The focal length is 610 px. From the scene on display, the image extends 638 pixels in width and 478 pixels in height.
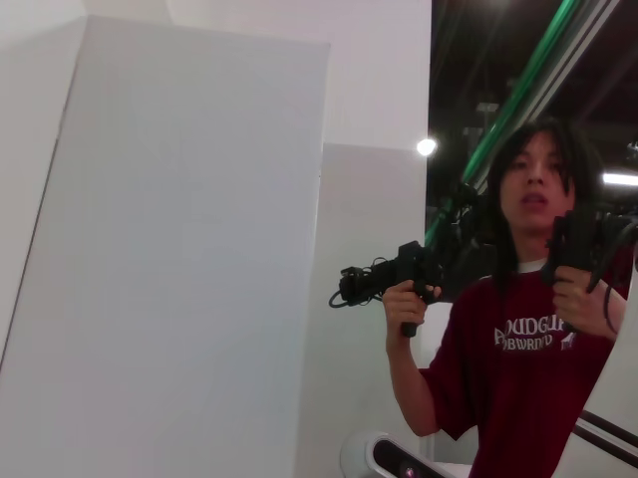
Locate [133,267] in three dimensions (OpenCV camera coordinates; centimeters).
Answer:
(-24.1, 3.5, 82.0)

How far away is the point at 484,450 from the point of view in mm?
1043

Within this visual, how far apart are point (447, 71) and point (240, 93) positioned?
11.418 feet

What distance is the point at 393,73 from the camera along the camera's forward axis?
2041 mm

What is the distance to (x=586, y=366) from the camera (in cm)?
97.7

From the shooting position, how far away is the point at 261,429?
0.761 m

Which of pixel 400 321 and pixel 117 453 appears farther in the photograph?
pixel 400 321

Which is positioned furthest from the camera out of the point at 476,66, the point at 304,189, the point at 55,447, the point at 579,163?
the point at 476,66

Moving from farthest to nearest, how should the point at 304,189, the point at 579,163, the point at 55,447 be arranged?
the point at 579,163
the point at 304,189
the point at 55,447

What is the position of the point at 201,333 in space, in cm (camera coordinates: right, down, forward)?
(-14.5, 12.0, 79.6)

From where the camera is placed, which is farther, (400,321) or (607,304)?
(400,321)

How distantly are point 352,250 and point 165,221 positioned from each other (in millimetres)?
1136

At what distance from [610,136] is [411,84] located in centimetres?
244.8

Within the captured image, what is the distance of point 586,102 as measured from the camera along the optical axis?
12.407ft

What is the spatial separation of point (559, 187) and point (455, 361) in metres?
0.382

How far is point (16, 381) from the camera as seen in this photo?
2.489 ft

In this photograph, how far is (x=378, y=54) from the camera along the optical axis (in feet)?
6.739

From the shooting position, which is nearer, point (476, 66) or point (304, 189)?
point (304, 189)

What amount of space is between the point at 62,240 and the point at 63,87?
9.35 inches

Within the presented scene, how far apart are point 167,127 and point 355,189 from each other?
1.166m

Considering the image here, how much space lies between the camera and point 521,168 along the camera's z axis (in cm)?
116.3

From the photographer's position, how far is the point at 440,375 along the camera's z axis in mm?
1183

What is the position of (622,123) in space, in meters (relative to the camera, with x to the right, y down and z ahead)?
(1.955, -0.744, 3.869)
